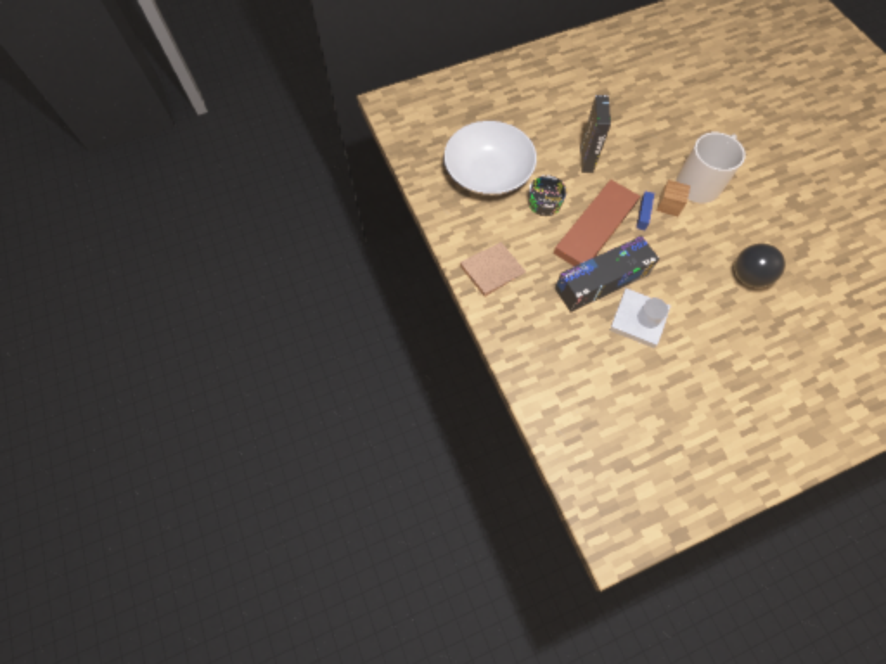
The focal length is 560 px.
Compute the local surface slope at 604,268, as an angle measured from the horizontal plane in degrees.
0

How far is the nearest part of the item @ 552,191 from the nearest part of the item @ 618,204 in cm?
4

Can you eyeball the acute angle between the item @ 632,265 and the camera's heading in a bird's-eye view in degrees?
63

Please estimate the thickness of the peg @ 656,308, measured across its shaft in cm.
4

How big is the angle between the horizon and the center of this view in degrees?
66

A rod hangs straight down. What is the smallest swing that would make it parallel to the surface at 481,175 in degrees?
89

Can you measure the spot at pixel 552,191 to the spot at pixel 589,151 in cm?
9

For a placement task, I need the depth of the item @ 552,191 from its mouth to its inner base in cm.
3

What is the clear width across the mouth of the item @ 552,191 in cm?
6

